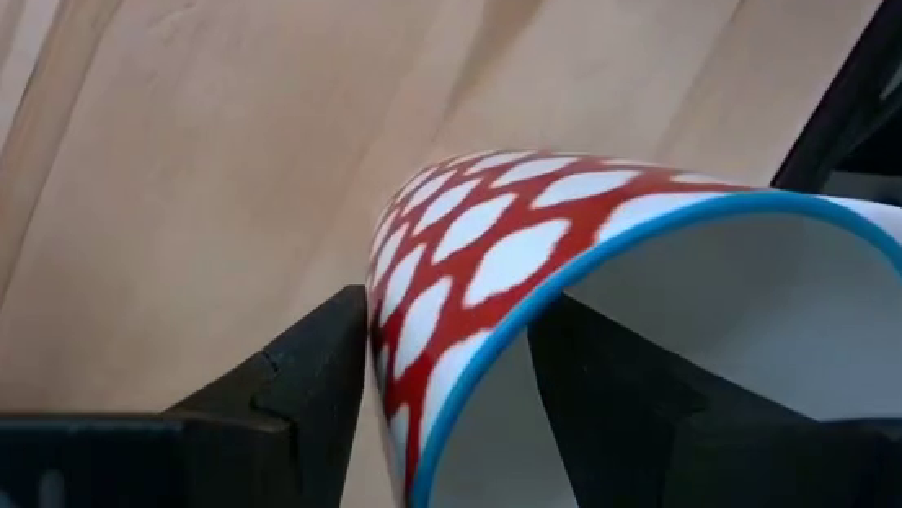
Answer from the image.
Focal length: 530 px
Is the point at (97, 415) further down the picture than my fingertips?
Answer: Yes.
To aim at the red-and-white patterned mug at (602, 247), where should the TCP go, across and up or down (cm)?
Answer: I'd say 1.5 centimeters right and 2.9 centimeters up.
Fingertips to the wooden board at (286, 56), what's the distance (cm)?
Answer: roughly 8.6 centimeters
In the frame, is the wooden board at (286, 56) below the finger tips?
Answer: No.
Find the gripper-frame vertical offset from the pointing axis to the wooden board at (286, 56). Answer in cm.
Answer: Move the gripper 4.8 centimeters up.
